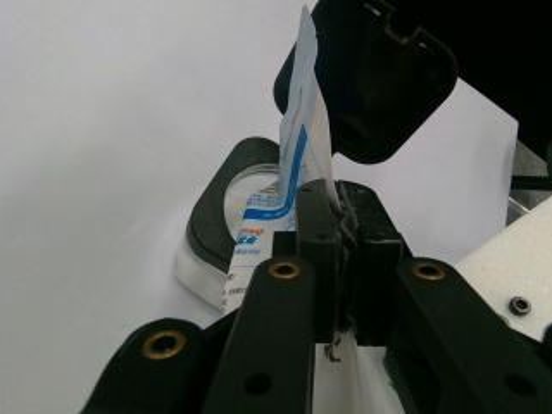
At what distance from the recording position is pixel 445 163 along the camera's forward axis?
1.226ft

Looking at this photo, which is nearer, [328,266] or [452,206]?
[328,266]

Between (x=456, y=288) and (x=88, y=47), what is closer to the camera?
(x=456, y=288)

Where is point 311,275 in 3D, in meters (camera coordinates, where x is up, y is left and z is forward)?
(-0.014, -0.007, 0.076)

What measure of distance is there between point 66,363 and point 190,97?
0.657ft

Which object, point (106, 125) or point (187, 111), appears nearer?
point (106, 125)

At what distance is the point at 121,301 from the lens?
0.731 feet

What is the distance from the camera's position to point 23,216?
0.224m

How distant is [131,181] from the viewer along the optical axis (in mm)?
255

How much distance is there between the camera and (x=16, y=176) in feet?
0.761

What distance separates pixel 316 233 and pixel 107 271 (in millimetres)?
180

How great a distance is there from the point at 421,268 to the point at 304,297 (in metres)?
0.027

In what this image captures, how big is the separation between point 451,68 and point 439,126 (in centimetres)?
25.5

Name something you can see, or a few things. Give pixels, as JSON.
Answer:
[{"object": "thin blue-and-white sachet", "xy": [295, 156]}]

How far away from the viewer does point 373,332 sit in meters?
0.087

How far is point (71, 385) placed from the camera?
0.650 ft

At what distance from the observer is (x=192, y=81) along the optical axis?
307 millimetres

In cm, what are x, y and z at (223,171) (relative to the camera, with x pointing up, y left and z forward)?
(1.7, 2.6, 18.7)
